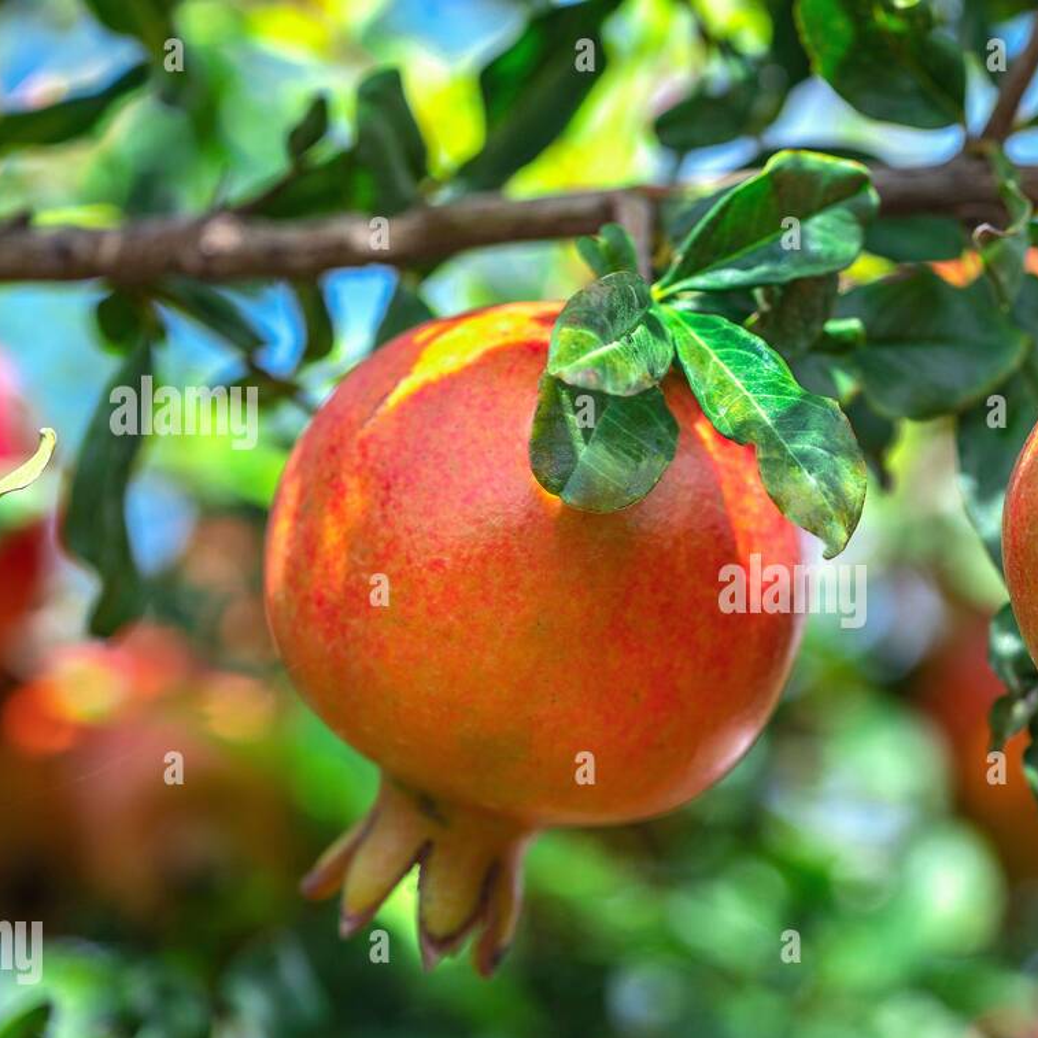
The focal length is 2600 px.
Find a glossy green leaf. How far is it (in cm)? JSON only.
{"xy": [104, 503], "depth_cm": 49.6}
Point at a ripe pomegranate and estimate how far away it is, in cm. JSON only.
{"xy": [508, 621], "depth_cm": 37.6}
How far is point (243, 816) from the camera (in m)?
0.677
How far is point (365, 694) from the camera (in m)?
0.387
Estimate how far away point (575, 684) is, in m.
0.380
